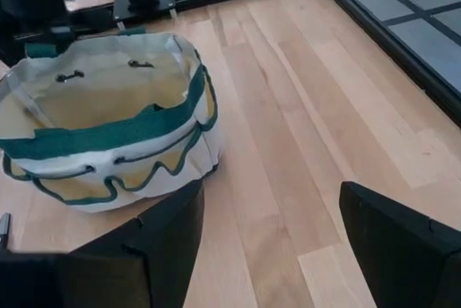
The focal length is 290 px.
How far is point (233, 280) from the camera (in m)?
0.270
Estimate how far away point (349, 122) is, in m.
0.370
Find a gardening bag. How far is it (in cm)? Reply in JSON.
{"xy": [97, 127], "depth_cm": 23.3}
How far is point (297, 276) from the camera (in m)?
0.267
